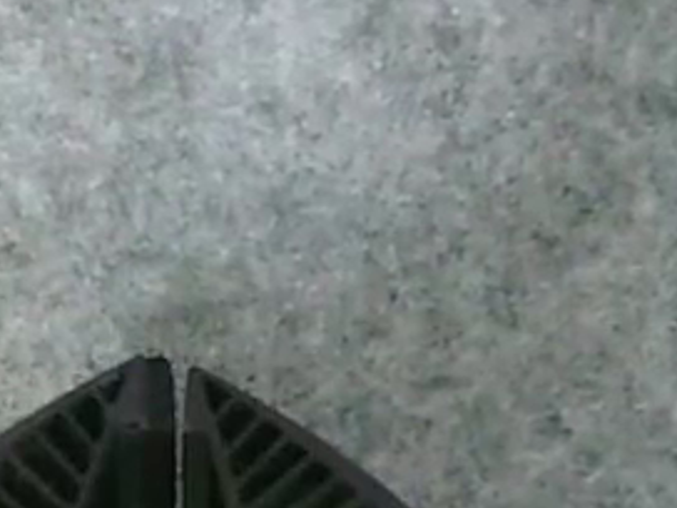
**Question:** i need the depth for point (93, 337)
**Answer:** approximately 0.154 m

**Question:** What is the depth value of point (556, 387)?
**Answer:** approximately 0.168 m

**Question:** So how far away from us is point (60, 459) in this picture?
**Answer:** approximately 0.114 m

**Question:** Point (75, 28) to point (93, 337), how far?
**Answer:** approximately 0.044 m

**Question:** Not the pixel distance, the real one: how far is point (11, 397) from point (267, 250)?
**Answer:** approximately 0.041 m

